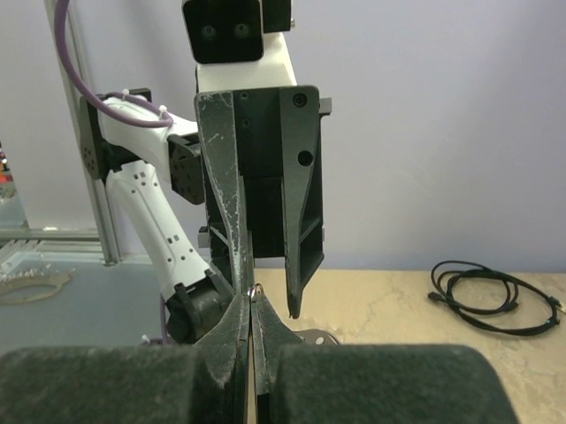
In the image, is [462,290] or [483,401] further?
[462,290]

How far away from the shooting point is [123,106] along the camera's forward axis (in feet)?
1.516

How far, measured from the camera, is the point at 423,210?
0.777 m

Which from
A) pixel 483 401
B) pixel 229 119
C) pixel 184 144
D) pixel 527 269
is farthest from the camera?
pixel 527 269

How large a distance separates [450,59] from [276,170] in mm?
576

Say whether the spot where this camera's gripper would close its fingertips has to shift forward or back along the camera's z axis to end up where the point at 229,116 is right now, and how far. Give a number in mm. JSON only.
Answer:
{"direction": "forward", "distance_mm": 57}

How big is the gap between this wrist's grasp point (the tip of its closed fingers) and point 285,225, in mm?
46

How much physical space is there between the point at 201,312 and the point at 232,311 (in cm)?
39.2

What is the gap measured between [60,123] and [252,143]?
0.769 metres

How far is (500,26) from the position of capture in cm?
64.1

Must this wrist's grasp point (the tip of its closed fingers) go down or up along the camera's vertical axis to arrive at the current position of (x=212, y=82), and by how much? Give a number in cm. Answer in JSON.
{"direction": "up", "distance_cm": 10.4}

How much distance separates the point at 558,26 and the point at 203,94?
0.687m

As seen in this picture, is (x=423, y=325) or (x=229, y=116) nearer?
(x=229, y=116)

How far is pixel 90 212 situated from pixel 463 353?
0.987 metres

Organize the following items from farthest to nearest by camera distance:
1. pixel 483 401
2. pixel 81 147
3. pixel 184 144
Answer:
pixel 81 147
pixel 184 144
pixel 483 401

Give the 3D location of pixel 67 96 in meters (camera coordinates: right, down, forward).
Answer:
(-0.404, -0.217, 0.691)

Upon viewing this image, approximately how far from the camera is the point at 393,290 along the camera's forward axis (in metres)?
0.745

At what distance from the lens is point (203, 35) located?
0.207m

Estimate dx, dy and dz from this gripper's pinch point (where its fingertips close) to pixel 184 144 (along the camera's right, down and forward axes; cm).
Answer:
(-8.0, -9.1, 20.5)

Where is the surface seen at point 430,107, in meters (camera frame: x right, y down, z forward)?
(0.258, -0.185, 0.696)

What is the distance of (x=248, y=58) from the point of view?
0.221 metres

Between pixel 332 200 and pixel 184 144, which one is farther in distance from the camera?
pixel 332 200

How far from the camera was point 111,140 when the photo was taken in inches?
19.13

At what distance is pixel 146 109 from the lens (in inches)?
17.73

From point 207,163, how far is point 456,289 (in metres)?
0.682

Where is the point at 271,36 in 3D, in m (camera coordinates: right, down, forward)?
(-0.007, -0.101, 0.222)

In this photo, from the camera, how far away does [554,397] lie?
0.538 m
